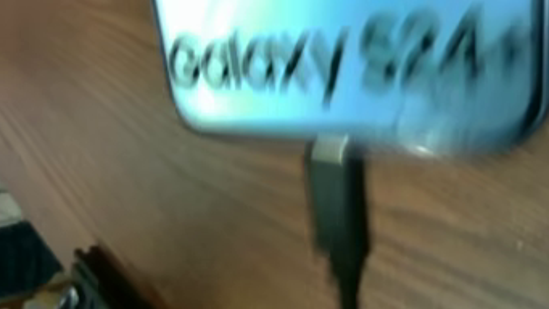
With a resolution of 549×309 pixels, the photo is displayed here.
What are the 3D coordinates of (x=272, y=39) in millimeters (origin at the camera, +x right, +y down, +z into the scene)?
(0, -19, 87)

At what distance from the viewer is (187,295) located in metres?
0.386

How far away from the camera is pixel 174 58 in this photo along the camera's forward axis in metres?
0.102

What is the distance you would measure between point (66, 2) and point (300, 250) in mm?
341

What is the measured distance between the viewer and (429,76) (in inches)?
2.89

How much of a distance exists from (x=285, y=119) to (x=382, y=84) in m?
0.019

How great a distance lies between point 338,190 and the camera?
0.093 m

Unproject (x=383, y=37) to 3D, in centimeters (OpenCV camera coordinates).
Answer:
(1.6, -1.7, 7.6)

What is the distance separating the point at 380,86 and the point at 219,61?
0.104 feet

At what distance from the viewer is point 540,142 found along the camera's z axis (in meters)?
0.196

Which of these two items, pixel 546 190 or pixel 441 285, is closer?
pixel 546 190

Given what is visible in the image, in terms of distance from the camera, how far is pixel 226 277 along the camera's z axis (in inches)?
13.80

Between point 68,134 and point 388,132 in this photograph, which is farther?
point 68,134

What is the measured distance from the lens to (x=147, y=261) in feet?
1.395

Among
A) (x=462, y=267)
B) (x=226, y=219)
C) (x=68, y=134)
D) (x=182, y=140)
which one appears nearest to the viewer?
(x=462, y=267)

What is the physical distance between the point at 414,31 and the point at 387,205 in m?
0.187

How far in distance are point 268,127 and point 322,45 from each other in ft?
0.061

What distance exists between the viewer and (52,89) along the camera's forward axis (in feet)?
1.756

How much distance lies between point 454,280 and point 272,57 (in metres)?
0.176

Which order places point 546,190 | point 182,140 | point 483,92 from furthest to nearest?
point 182,140
point 546,190
point 483,92

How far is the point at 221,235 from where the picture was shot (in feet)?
1.156

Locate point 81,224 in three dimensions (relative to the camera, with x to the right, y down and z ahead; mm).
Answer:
(-175, 65, 506)

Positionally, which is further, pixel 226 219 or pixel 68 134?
pixel 68 134
